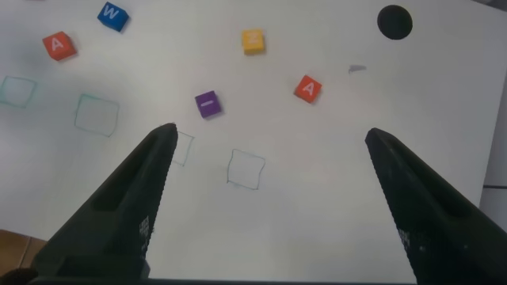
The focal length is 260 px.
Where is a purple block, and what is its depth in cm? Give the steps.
Location: (207, 100)
Opposite edges: (204, 93), (212, 114)
Apparent size = √((212 − 204)² + (114 − 93)²) = 22 px
True size ≈ 3.2 cm
Distance from the camera = focal length × true size / apparent size = 260 × 3.2 / 22 = 37.8 cm
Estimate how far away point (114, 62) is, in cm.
37.7
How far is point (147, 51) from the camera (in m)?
0.38
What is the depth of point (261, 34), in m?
0.38
